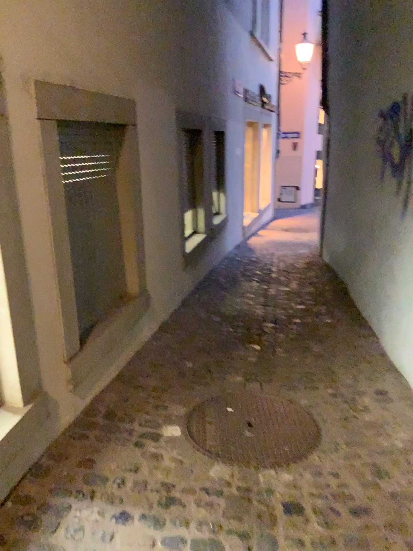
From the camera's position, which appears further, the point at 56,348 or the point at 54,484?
the point at 56,348

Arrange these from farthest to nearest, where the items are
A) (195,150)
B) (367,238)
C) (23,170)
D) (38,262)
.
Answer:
(195,150) > (367,238) > (38,262) > (23,170)

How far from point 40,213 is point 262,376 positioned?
5.70 feet

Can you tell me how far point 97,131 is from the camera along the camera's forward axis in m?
2.74

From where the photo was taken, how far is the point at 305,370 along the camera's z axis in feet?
9.97

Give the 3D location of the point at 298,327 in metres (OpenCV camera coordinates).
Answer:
(0.78, 0.48, 3.83)

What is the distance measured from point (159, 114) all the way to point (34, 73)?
68.5 inches

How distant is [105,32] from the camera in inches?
100.0

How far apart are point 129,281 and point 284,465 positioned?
1672mm

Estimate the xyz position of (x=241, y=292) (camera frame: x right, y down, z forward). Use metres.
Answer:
(0.38, 0.25, 4.88)

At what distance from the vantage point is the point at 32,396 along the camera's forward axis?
6.56ft

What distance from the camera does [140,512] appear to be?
1.77 m

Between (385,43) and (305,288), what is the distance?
2454 millimetres

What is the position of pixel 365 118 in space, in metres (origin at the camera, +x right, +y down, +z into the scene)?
(1.47, -1.39, 4.22)

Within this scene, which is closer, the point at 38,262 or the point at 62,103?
the point at 38,262

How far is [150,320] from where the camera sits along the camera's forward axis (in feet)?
11.8

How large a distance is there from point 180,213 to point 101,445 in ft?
8.27

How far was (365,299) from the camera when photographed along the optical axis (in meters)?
3.93

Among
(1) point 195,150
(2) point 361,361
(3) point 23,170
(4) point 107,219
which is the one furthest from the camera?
(1) point 195,150

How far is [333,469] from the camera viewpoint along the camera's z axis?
2.04 metres

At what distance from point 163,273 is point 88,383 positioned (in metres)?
1.47

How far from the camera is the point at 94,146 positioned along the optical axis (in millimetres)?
2713

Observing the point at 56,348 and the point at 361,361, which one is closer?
the point at 56,348
